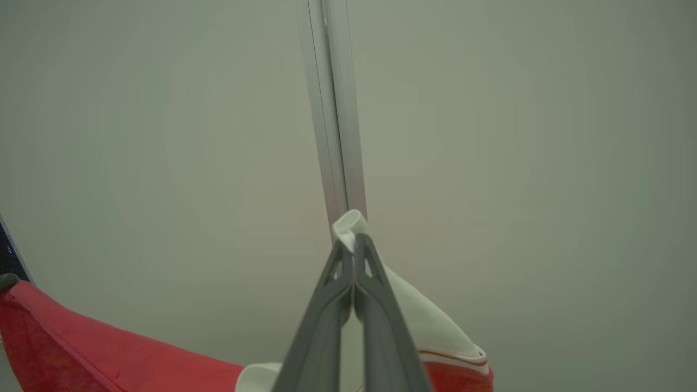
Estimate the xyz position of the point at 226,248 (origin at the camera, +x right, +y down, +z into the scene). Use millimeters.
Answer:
(-241, 63, 551)

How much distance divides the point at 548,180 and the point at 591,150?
61 millimetres

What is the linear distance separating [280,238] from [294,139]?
0.629 ft

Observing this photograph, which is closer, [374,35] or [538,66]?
[538,66]

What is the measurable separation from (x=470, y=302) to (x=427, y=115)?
1.030ft

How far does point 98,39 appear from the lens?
414 mm

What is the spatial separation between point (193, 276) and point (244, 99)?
0.373 metres

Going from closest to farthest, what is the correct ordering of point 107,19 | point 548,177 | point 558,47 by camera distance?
point 558,47
point 548,177
point 107,19

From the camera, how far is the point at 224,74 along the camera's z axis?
0.426 m

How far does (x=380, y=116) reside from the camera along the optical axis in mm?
406

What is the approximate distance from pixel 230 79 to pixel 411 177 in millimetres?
328

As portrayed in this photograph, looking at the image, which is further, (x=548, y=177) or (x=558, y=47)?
(x=548, y=177)

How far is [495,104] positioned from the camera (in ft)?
1.171

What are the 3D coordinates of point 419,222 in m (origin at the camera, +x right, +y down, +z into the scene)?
(0.120, 0.009, 0.438)

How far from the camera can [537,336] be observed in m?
0.434

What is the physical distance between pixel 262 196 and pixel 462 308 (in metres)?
0.409

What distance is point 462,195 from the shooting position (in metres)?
0.405

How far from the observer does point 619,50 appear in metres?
0.299

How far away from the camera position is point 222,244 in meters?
0.543

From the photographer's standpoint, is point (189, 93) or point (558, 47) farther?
point (189, 93)

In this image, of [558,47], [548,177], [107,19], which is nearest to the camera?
[558,47]

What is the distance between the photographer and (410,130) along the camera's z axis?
1.311 ft

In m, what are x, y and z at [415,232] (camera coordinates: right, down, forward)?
(0.117, 0.024, 0.444)
